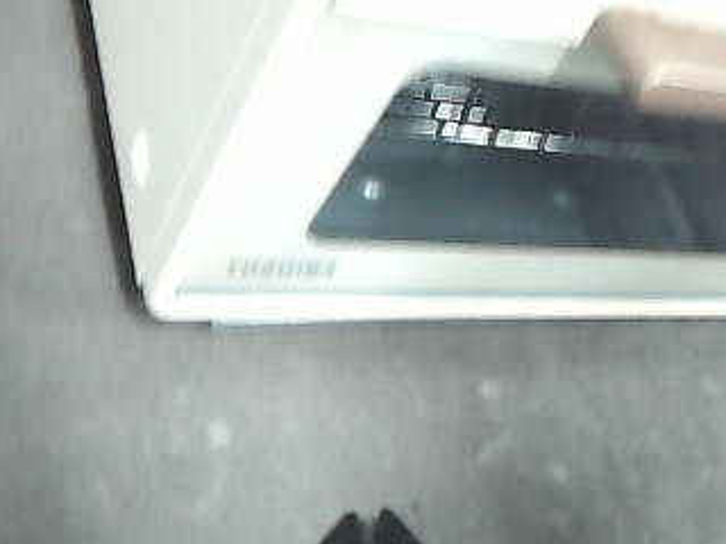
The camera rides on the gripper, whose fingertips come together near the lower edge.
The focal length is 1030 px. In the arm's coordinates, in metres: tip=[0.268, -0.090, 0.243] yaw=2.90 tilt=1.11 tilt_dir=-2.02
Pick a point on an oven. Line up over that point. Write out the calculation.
Oven: pixel (216, 44)
Going straight down, the gripper lands: below the picture
Offset right in the picture: about -0.018 m
Offset up in the picture: about 0.182 m
Picture right, in the arm's axes = (cos(yaw), sin(yaw)) = (cos(2.90), sin(2.90)) = (-0.971, 0.239)
Picture up, in the arm's axes = (-sin(yaw), cos(yaw)) = (-0.239, -0.971)
Move = offset right * picture right + offset up * picture up = -0.018 * (-0.971, 0.239) + 0.182 * (-0.239, -0.971) = (-0.026, -0.181) m
Target = tip + move = (0.268, -0.090) + (-0.026, -0.181) = (0.242, -0.271) m
Length of the move = sqrt((-0.026)^2 + (-0.181)^2) = 0.183 m
Lined up already (within 0.02 m)? 0.183 >= 0.02, so no
